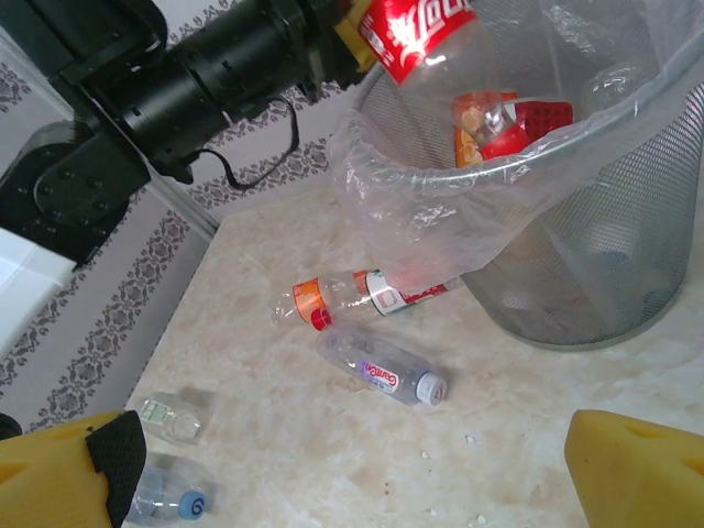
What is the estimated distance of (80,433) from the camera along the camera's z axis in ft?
0.257

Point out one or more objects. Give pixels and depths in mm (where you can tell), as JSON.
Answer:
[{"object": "clear plastic liner", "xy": [418, 209]}, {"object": "bin", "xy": [616, 264], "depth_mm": 330}]

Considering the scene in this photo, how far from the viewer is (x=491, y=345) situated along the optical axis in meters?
0.491

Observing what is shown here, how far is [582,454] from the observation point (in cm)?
8.8

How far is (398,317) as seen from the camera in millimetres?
586

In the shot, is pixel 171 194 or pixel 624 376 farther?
pixel 171 194

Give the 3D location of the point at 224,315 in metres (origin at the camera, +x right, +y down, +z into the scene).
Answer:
(-0.239, 0.087, 0.811)

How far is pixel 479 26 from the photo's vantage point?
25.4 cm

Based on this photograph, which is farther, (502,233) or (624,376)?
(624,376)

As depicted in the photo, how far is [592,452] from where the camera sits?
8.5 cm

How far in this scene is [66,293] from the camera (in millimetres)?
808

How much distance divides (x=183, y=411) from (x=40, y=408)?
0.299 m

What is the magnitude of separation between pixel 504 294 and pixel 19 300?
1.183ft

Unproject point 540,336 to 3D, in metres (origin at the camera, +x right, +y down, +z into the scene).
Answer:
(0.190, 0.068, 0.434)

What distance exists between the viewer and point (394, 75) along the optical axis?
274 mm

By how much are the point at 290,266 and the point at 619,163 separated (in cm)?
60.9

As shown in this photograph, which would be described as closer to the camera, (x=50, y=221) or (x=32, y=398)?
(x=50, y=221)

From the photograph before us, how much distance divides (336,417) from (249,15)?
447mm
